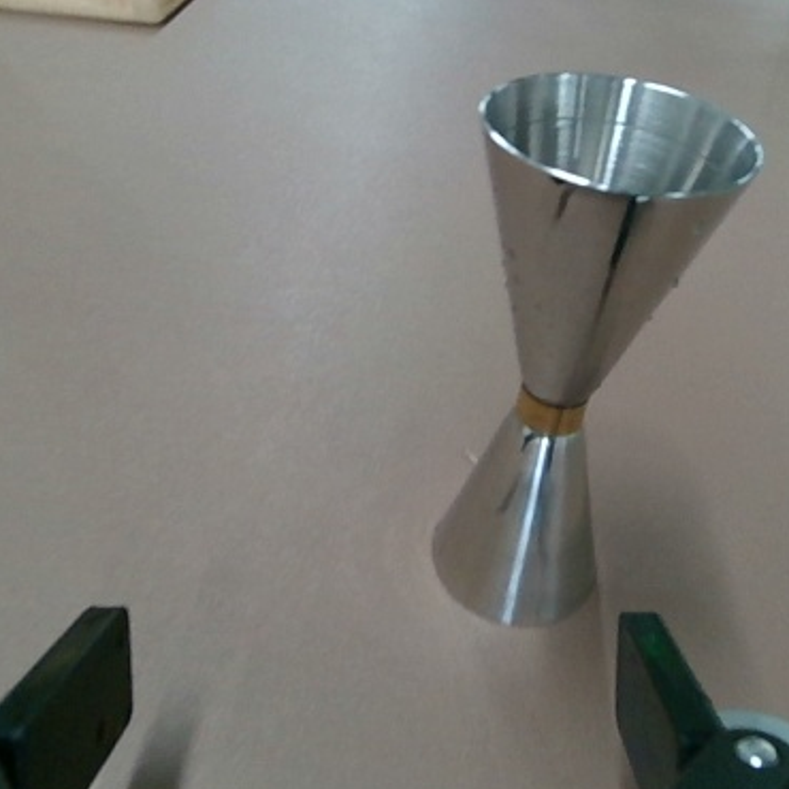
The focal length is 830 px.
Measured sideways from the fingers, the position of the jigger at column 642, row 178 is 51 mm right.
The gripper-frame vertical offset from the gripper line to the jigger comes out to 88 mm up.
